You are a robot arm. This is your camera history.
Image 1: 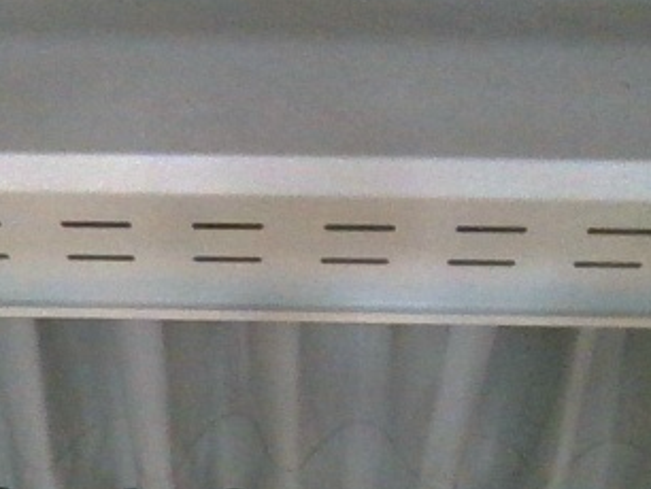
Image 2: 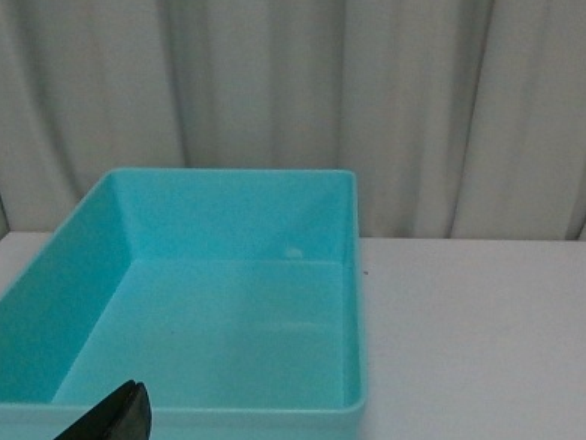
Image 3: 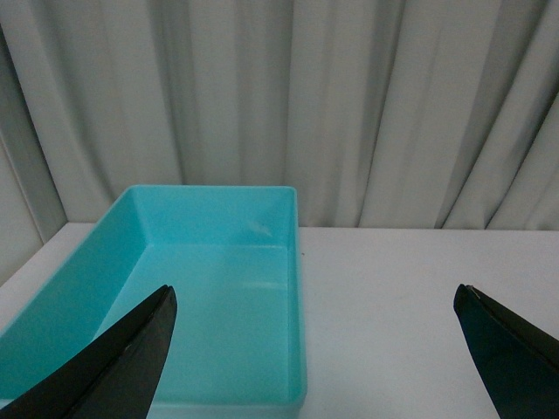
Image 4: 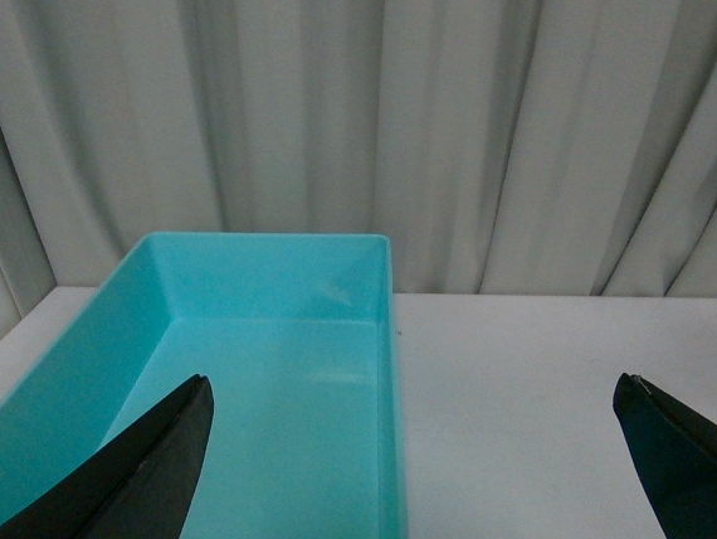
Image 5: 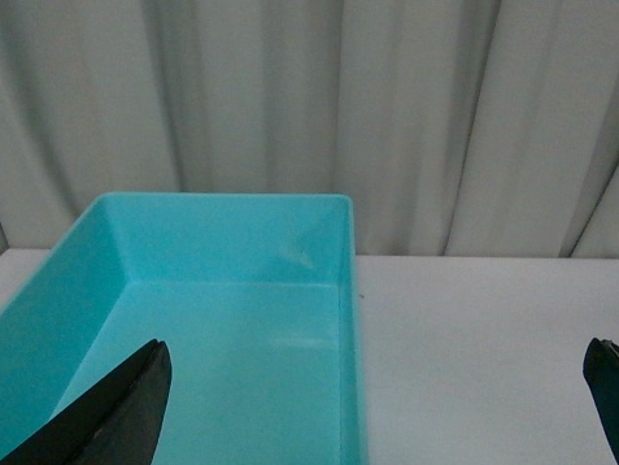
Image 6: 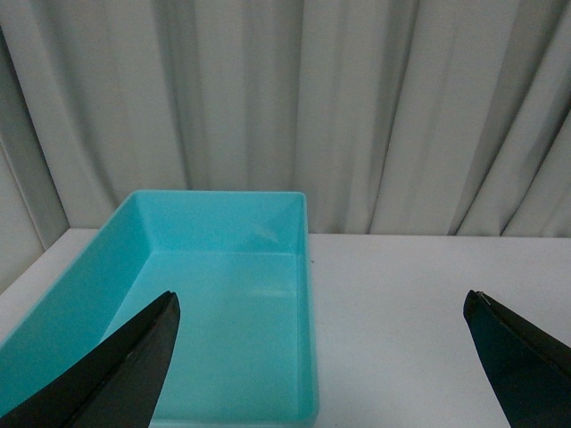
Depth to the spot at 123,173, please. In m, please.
The z-distance from the camera to the spot at 123,173 is 0.535 metres.
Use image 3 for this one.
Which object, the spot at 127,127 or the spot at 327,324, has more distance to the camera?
Ranking the spot at 127,127 and the spot at 327,324 by depth, the farther comes out as the spot at 127,127.
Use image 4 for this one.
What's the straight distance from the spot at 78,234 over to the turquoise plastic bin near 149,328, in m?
The turquoise plastic bin near 149,328 lies at a distance from the spot at 78,234 of about 0.155 metres.
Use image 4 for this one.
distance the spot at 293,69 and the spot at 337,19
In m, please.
Measured point to point, the spot at 293,69 and the spot at 337,19 are 0.056 metres apart.
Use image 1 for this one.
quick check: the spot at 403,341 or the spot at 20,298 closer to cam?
Comparing the spot at 403,341 with the spot at 20,298, the nearer to the camera is the spot at 20,298.
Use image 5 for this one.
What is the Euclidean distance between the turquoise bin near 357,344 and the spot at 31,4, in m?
Taking depth into account, the turquoise bin near 357,344 and the spot at 31,4 are 0.404 metres apart.
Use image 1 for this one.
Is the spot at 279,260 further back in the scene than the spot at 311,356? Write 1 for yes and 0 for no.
0
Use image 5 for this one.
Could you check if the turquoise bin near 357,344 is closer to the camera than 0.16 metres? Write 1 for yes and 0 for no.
0
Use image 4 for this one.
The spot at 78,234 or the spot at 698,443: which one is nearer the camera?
Comparing the spot at 78,234 and the spot at 698,443, the smaller distance from the camera belongs to the spot at 698,443.
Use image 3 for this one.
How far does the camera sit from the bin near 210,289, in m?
The distance between the lens and the bin near 210,289 is 0.458 metres.
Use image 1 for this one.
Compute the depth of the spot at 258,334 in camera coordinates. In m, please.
From the lens, the spot at 258,334 is about 0.674 metres away.
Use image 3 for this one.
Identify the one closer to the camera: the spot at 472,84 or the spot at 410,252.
The nearer to the camera, of the spot at 472,84 and the spot at 410,252, is the spot at 472,84.
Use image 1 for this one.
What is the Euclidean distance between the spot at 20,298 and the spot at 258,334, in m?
The real-world distance between the spot at 20,298 and the spot at 258,334 is approximately 0.195 metres.
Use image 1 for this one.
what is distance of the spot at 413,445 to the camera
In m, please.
The range from the camera to the spot at 413,445 is 0.738 metres.
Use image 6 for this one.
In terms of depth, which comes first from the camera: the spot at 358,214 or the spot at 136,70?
Of the spot at 358,214 and the spot at 136,70, the shallower in depth is the spot at 136,70.
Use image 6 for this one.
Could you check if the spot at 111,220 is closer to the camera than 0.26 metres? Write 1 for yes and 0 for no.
0
